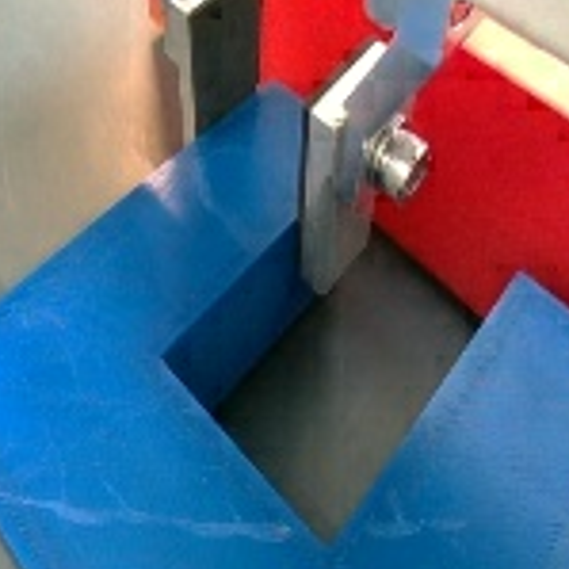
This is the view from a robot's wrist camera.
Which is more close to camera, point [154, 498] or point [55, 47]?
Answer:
point [154, 498]
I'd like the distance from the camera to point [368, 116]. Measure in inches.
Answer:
4.5 in
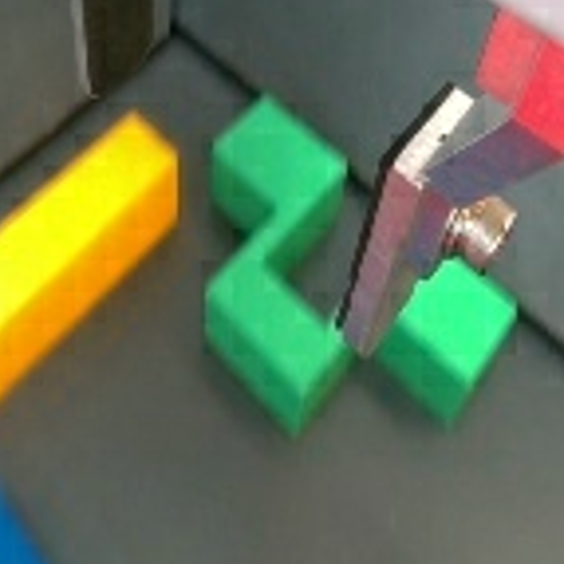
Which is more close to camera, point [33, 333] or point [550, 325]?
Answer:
point [33, 333]
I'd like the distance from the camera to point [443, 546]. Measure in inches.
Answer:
11.1 in
